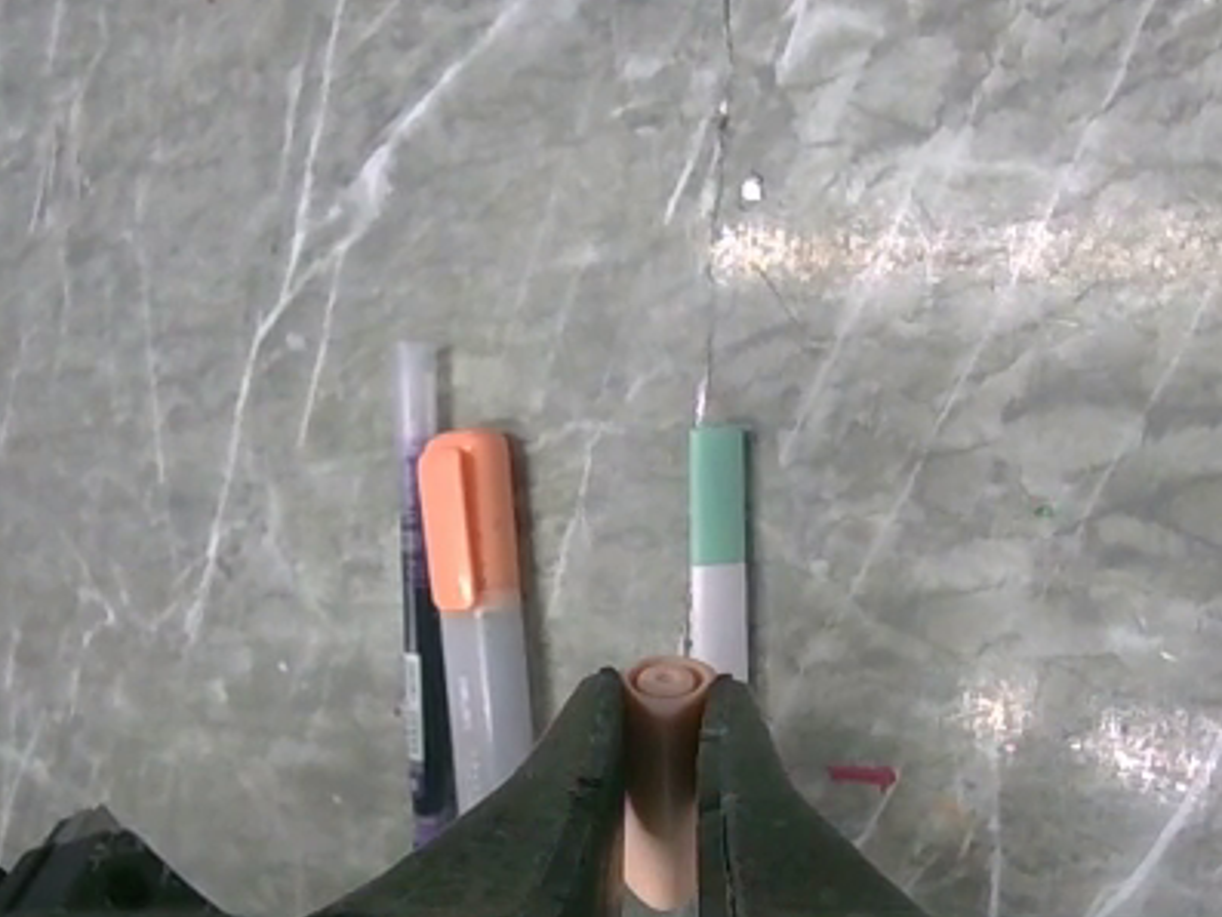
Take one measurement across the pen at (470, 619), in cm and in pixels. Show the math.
Actual size ~ 2.1 cm
Edges: (441, 622), (521, 615)
Size in pixels = sqrt((521 - 441)**2 + (622 - 615)**2) = 80 px
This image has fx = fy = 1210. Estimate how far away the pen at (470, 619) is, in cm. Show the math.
Depth = focal length * actual size / size in pixels = 1210 * 2.1 / 80 = 31.8 cm
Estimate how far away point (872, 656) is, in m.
0.261
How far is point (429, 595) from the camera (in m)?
0.324
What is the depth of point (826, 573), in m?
0.266
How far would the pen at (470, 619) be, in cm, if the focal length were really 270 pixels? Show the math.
Depth = focal length * actual size / size in pixels = 270 * 2.1 / 80 = 7.1 cm
